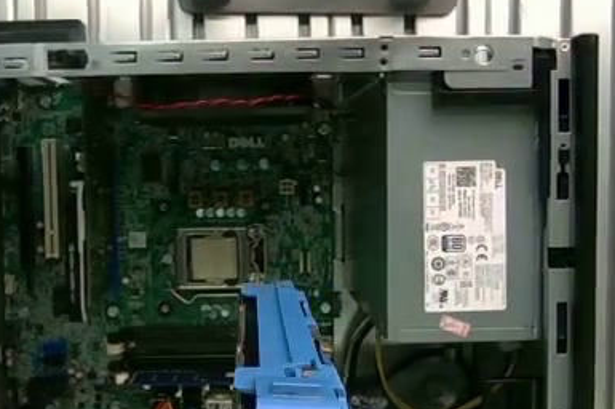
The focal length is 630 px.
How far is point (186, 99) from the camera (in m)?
0.321
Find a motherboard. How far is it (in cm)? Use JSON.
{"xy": [146, 208], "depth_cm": 46.5}
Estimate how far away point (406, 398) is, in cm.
47.5
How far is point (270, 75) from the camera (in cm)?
31.4
